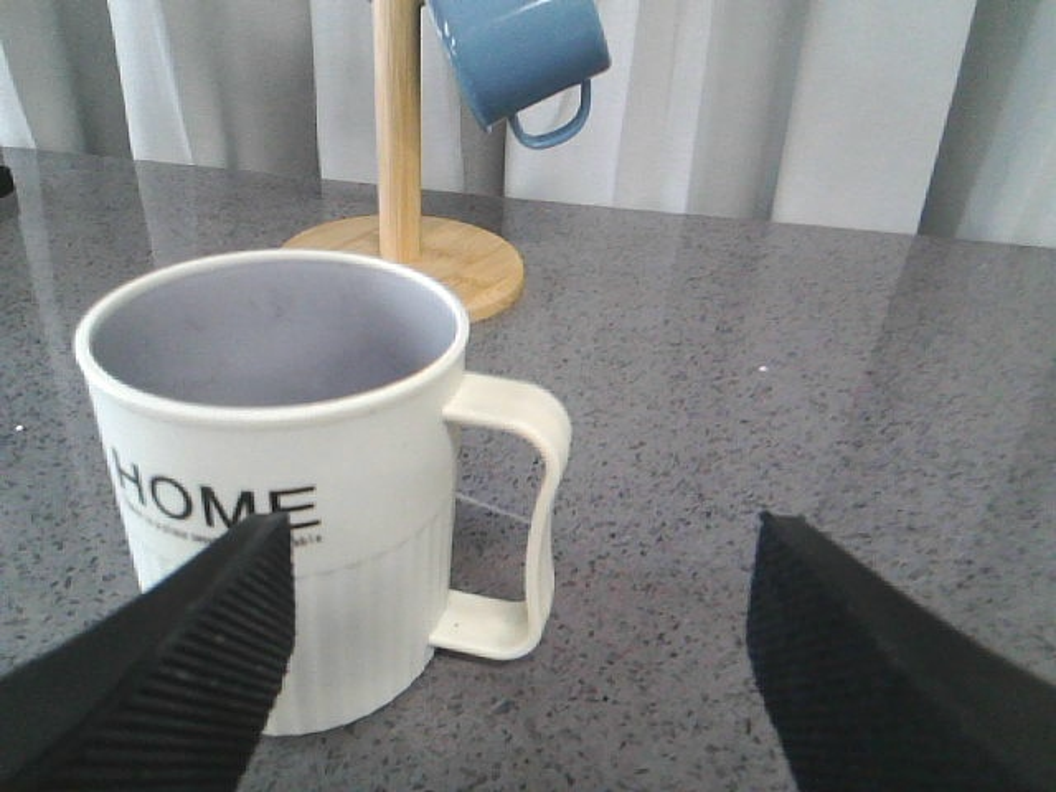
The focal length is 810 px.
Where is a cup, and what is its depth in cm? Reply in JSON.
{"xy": [294, 383], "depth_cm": 23.3}
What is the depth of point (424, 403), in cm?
16.9
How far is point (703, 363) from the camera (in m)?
0.379
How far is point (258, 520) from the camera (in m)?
0.109
